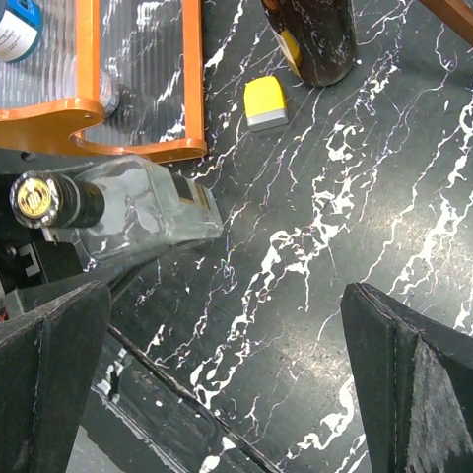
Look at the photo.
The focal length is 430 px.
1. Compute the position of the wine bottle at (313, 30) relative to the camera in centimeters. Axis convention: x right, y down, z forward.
(5.6, -18.1, 36.6)
